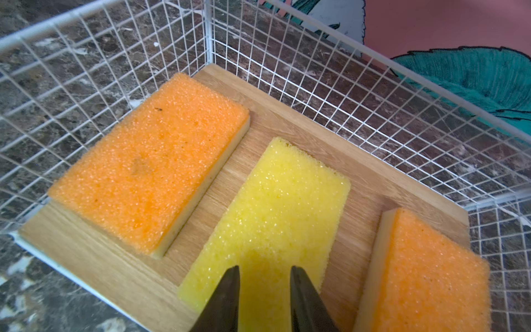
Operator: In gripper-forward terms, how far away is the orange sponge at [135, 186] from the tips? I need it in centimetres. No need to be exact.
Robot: About 4 cm.
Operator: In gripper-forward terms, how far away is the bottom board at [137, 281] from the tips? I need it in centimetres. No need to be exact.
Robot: About 1 cm.
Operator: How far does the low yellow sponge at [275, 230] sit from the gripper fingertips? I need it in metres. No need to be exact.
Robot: About 0.03 m.
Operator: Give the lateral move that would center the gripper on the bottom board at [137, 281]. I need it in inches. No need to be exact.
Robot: 3 in to the left.
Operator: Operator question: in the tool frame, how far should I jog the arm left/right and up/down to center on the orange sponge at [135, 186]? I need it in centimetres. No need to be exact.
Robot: 8 cm to the left, 3 cm up.
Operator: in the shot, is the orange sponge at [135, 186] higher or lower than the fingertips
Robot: Higher.
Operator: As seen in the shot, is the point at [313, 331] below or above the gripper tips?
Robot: Below.
